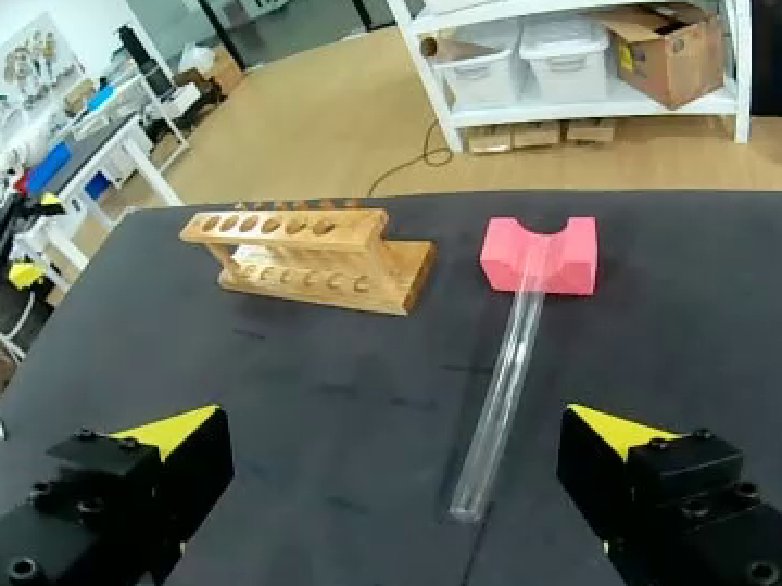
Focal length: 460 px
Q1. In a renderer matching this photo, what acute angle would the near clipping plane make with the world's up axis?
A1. 46 degrees.

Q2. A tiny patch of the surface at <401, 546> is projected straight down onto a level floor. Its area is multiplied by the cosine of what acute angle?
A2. 0 degrees.

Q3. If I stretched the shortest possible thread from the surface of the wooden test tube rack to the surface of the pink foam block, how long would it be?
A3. 5.6 cm.

